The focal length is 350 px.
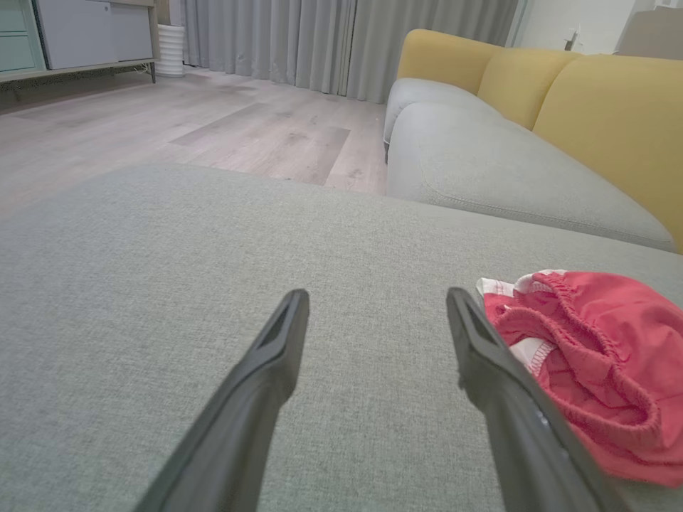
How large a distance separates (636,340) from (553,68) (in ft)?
5.645

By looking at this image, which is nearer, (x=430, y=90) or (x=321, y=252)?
(x=321, y=252)

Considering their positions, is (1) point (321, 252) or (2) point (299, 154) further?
(2) point (299, 154)

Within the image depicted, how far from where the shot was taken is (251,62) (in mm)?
3593

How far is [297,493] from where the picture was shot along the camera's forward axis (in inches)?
6.18

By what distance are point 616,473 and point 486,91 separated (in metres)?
2.640

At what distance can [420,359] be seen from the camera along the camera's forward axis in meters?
0.220

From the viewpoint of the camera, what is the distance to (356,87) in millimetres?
3557

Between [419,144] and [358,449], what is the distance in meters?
0.864

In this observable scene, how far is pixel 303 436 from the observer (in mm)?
177

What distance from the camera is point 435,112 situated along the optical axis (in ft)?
4.076

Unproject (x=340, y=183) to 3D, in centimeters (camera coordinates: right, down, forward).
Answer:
(-0.1, -31.3, 151.6)

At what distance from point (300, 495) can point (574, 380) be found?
6.52 inches

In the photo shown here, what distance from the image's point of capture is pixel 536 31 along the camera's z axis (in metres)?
2.508

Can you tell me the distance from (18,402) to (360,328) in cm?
18.9

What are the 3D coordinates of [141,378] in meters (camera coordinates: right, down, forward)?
(-0.110, 0.068, 0.196)

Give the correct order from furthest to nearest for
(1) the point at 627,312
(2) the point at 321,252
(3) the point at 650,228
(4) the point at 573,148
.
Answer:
(4) the point at 573,148 > (3) the point at 650,228 > (2) the point at 321,252 > (1) the point at 627,312

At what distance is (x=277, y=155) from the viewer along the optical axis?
5.593 feet

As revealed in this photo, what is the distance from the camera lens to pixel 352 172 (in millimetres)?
1652

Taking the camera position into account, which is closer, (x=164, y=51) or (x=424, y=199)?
(x=424, y=199)

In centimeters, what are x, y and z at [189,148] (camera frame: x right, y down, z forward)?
(-66.4, -47.1, 160.6)

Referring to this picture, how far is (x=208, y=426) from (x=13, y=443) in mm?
177

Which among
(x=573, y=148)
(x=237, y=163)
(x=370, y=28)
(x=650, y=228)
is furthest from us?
(x=370, y=28)
